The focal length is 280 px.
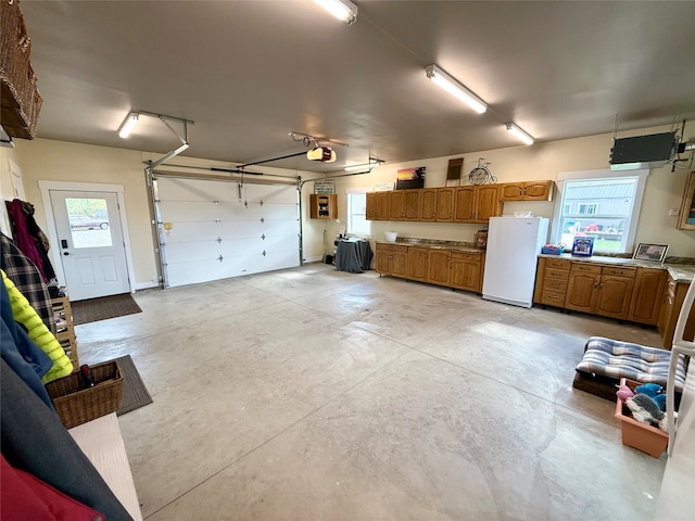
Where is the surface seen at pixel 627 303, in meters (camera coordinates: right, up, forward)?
(3.81, -0.58, 3.85)

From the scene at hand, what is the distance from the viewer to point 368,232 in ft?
25.7

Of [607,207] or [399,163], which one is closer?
[607,207]

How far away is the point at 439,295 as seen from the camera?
17.6 feet

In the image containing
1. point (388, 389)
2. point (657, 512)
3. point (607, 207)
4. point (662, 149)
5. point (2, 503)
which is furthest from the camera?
point (607, 207)

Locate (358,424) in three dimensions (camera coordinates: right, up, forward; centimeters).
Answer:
(9, -124, 213)

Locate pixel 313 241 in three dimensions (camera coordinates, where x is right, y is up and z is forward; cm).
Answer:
(-105, 58, 864)

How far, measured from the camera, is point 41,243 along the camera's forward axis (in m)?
3.43

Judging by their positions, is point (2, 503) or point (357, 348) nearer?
point (2, 503)

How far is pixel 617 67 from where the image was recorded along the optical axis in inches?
90.3

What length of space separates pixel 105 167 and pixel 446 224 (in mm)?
6636

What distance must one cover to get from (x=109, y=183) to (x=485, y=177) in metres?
6.96

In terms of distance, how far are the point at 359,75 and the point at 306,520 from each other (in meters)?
3.15

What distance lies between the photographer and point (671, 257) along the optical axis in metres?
3.87

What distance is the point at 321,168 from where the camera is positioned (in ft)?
24.8

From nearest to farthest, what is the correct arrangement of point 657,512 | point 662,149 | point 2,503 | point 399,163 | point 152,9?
point 2,503 → point 657,512 → point 152,9 → point 662,149 → point 399,163

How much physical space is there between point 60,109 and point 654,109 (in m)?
6.69

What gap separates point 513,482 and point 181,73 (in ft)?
12.6

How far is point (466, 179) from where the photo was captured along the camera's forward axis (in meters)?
5.69

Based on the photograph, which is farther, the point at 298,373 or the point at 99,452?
the point at 298,373

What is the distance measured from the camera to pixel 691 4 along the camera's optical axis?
1.61 m

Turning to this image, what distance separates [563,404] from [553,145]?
4.15 m

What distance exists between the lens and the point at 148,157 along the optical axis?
549cm
